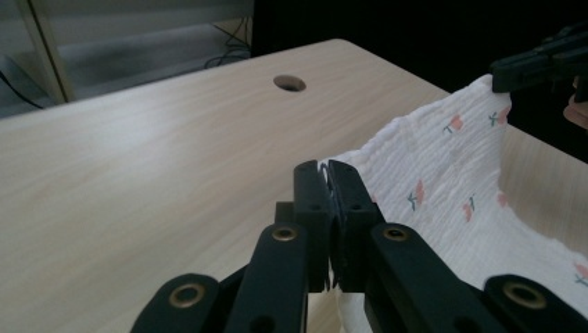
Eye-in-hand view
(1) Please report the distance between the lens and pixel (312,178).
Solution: about 9.8 centimetres
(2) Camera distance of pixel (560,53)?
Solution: about 26.1 centimetres
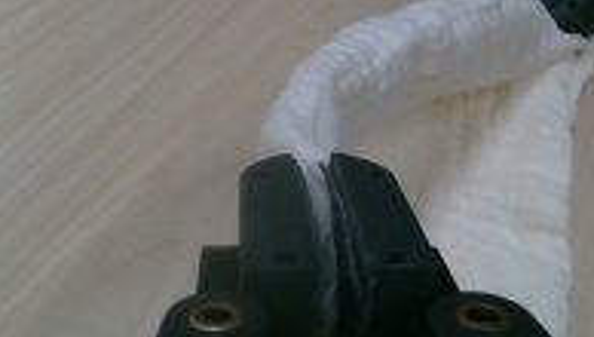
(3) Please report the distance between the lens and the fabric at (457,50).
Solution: about 22.8 centimetres
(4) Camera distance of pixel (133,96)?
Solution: about 25.9 centimetres
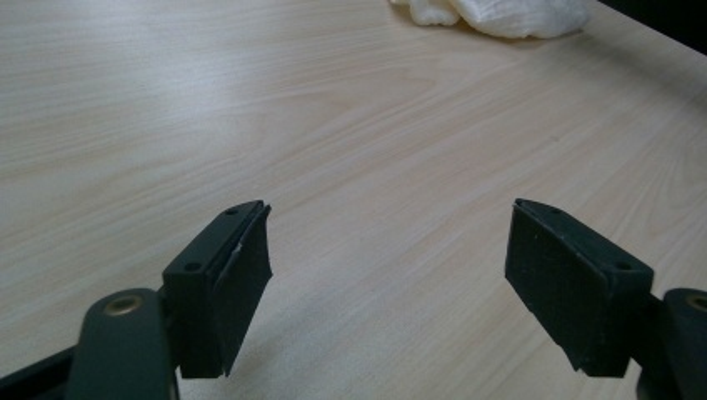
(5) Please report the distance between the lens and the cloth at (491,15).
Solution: about 32.0 centimetres
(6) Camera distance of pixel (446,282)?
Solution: about 16.1 centimetres
